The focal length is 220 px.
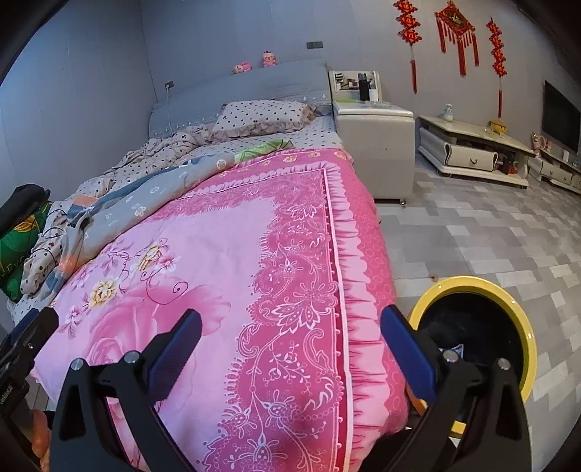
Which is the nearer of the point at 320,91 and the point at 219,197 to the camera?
the point at 219,197

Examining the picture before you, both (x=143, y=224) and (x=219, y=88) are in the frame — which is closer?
(x=143, y=224)

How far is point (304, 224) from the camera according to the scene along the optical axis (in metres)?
0.41

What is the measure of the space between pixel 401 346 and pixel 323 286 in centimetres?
20.9

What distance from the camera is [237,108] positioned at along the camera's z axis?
1.56 meters

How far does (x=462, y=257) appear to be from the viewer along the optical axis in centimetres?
89.9

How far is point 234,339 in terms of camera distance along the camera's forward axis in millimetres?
250

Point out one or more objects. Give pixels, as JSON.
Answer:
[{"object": "yellow-rimmed bin", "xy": [522, 319]}]

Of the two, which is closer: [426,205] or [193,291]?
[193,291]

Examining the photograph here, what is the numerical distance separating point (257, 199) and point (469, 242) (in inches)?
46.00

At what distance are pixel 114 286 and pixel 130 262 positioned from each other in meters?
0.08

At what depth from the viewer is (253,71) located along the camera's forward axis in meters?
1.64

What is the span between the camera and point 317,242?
36.9 centimetres

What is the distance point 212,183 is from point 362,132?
2.793 ft

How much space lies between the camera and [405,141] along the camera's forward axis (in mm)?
1044

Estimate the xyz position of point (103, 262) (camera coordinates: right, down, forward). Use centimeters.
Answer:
(-52.6, 4.2, 46.5)

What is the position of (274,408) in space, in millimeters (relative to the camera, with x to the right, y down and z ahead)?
(-15, 154, 174)

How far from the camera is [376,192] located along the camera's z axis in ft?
4.25
